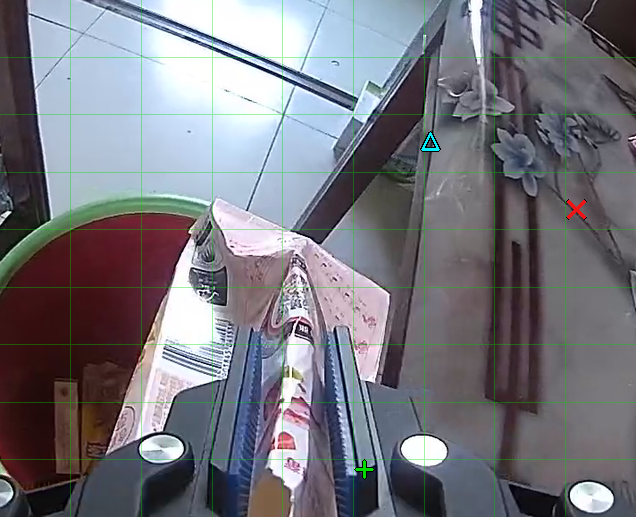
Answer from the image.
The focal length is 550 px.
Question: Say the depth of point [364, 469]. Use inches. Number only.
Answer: 3.1

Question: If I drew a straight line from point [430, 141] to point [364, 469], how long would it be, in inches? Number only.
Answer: 16.0

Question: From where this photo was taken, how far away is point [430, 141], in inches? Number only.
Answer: 17.9

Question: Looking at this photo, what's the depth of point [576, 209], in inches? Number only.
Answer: 16.9

